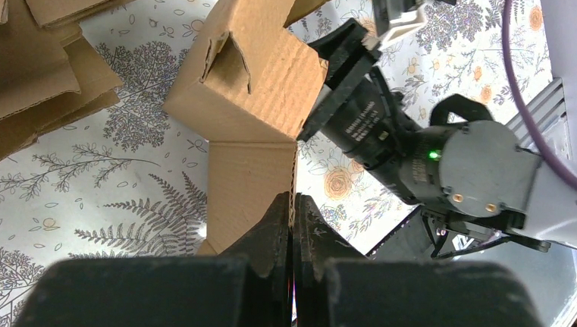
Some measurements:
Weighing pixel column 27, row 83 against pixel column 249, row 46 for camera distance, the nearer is pixel column 249, row 46.
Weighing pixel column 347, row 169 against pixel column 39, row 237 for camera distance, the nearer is pixel column 39, row 237.
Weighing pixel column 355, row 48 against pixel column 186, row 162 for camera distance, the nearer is pixel column 355, row 48.
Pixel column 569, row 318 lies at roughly 728 millimeters from the camera.
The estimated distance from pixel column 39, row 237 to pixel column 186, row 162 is 125 millimeters.
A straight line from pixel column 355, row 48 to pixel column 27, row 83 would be 215 millimeters long.
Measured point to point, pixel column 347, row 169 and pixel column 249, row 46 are 289 millimeters apart.
